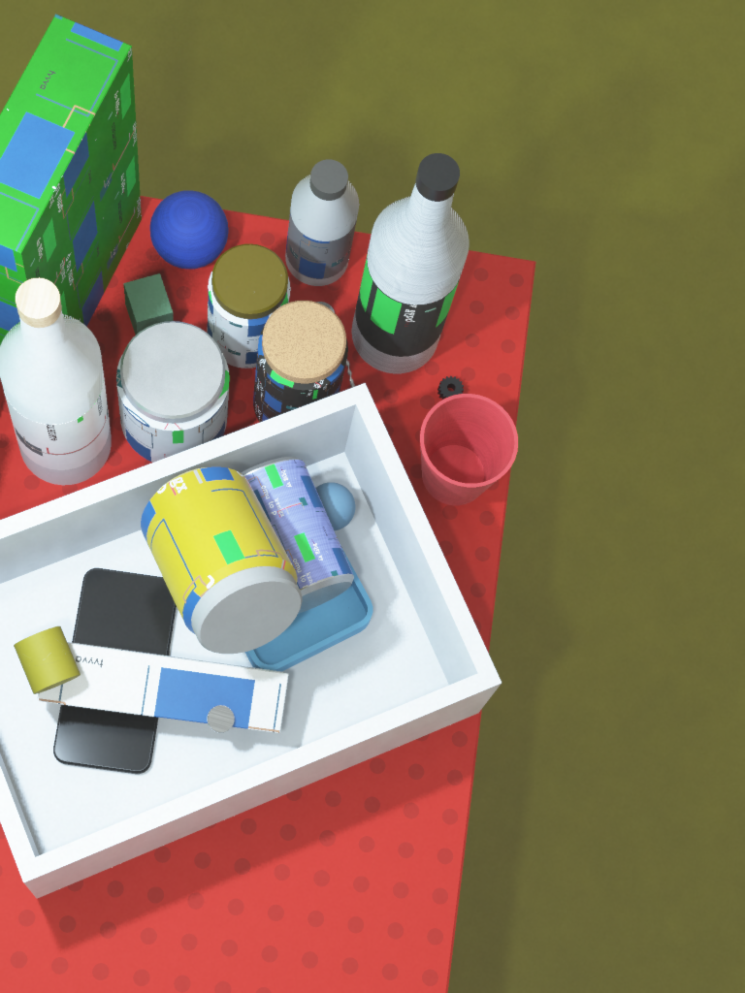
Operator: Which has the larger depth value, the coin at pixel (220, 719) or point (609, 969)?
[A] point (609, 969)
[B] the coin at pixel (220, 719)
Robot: [A] point (609, 969)
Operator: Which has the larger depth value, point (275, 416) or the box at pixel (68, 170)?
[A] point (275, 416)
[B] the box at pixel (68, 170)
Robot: [A] point (275, 416)
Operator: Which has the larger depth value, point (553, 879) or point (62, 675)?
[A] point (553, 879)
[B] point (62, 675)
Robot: [A] point (553, 879)
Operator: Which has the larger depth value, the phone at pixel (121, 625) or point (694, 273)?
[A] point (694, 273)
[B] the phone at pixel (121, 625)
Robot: [A] point (694, 273)
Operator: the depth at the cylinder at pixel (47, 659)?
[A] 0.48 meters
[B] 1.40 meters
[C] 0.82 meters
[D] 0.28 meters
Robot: [B] 1.40 meters
